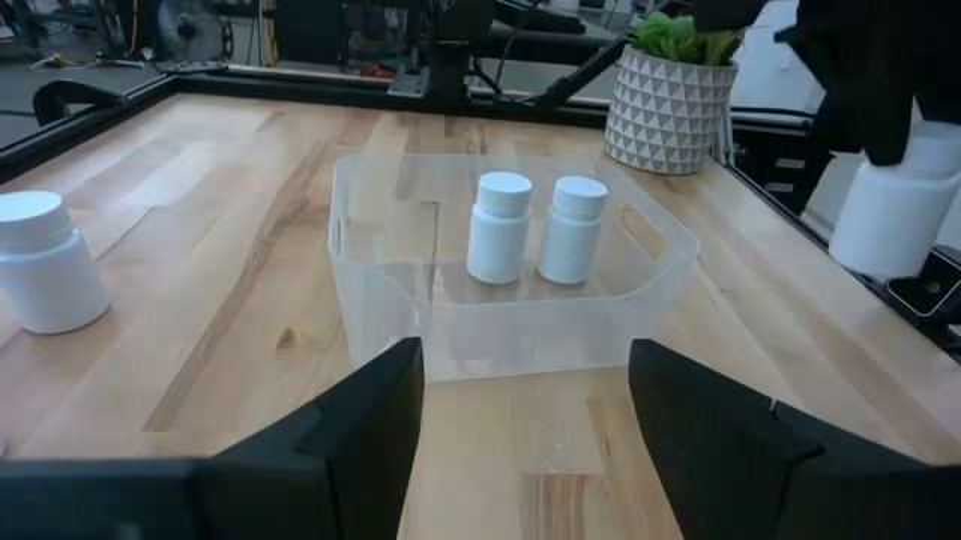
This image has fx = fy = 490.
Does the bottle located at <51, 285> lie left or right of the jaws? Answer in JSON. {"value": "left"}
